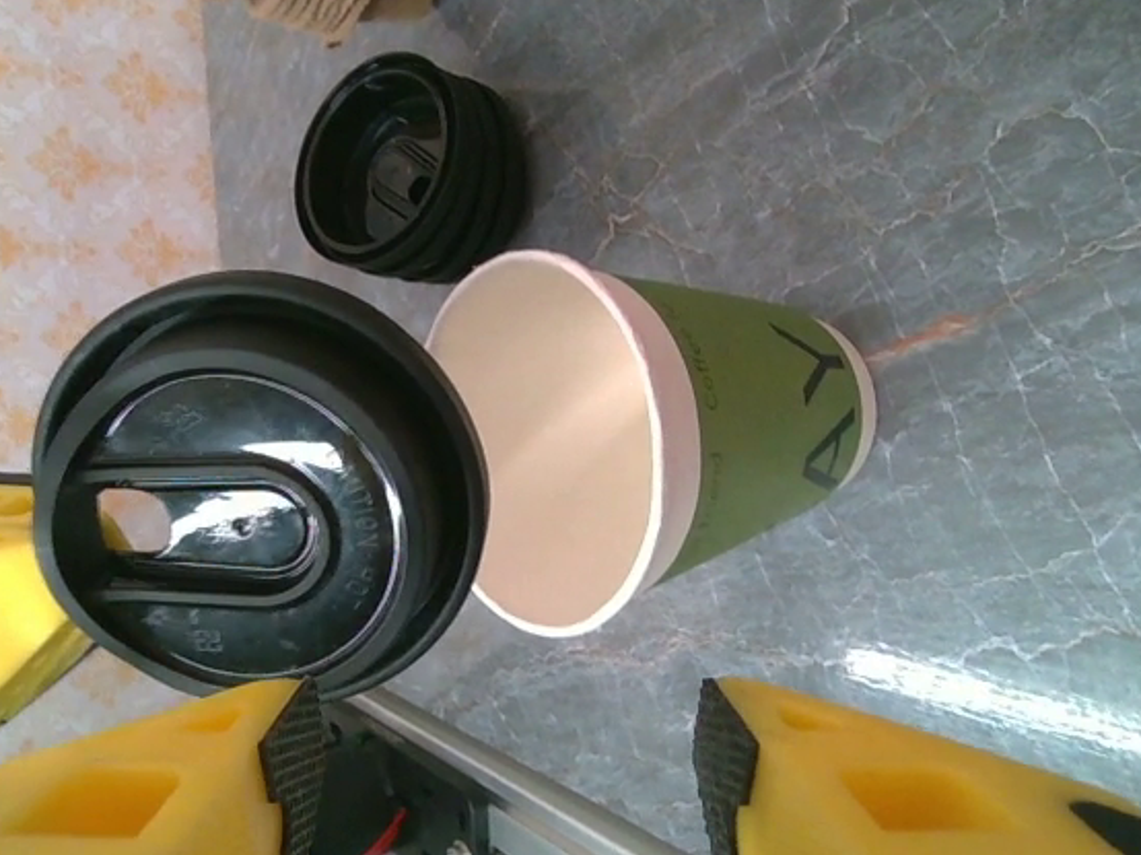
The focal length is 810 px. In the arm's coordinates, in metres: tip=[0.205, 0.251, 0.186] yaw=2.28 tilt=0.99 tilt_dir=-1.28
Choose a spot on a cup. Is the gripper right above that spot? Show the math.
Cup: at (658, 419)
Spot straight below the gripper: (1081, 511)
Error right in the picture ~ -0.035 m
Error up in the picture ~ 0.027 m
Picture right, in the arm's axes = (cos(yaw), sin(yaw)) = (cos(2.28), sin(2.28)) = (-0.651, 0.759)
Picture up, in the arm's axes = (-sin(yaw), cos(yaw)) = (-0.759, -0.651)
Move = error right * picture right + error up * picture up = -0.035 * (-0.651, 0.759) + 0.027 * (-0.759, -0.651) = (0.002, -0.044) m
Goal = tip + move = (0.205, 0.251) + (0.002, -0.044) = (0.207, 0.207) m
Distance to move = sqrt(0.002**2 + (-0.044)**2) = 0.044 m
Lined up (within 0.02 m)? 0.044 >= 0.02, so no
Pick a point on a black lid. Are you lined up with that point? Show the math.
Black lid: at (297, 433)
Spot straight below the gripper: (1081, 511)
Error right in the picture ~ -0.061 m
Error up in the picture ~ 0.026 m
Picture right, in the arm's axes = (cos(yaw), sin(yaw)) = (cos(2.28), sin(2.28)) = (-0.651, 0.759)
Picture up, in the arm's axes = (-sin(yaw), cos(yaw)) = (-0.759, -0.651)
Move = error right * picture right + error up * picture up = -0.061 * (-0.651, 0.759) + 0.026 * (-0.759, -0.651) = (0.020, -0.063) m
Goal = tip + move = (0.205, 0.251) + (0.020, -0.063) = (0.225, 0.188) m
Distance to move = sqrt(0.020**2 + (-0.063)**2) = 0.066 m
Lined up (within 0.02 m)? 0.066 >= 0.02, so no
